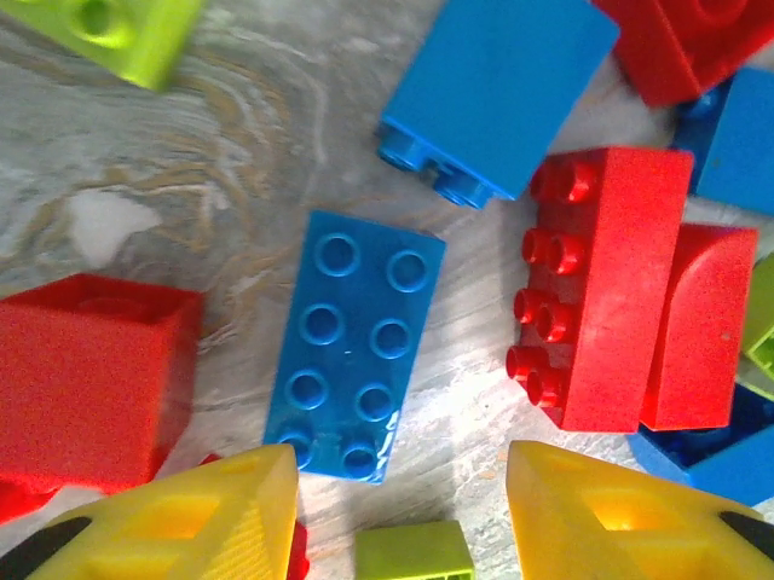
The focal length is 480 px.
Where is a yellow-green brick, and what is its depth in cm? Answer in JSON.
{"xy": [133, 36], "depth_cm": 9.3}
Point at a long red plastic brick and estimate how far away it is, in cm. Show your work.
Location: (689, 395)
Edge pixels: (683, 428), (714, 226)
Span in the image = √((714 − 683)² + (428 − 226)²) = 204 px
Real span ≈ 4.7 cm
Distance = focal length × real span / span in the image = 480 × 4.7 / 204 = 11.1 cm
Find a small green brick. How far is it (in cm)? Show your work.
Location: (426, 550)
Edge pixels: (356, 550), (468, 550)
Span in the image = 468 − 356 = 112 px
Real span ≈ 3.2 cm
Distance = focal length × real span / span in the image = 480 × 3.2 / 112 = 13.7 cm
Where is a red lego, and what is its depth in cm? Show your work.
Location: (598, 250)
Edge pixels: (564, 427), (616, 147)
Span in the image = √((616 − 564)² + (427 − 147)²) = 285 px
Real span ≈ 6.2 cm
Distance = focal length × real span / span in the image = 480 × 6.2 / 285 = 10.4 cm
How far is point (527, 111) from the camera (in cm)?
9.2
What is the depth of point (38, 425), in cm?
9.6
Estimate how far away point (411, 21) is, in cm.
11.5
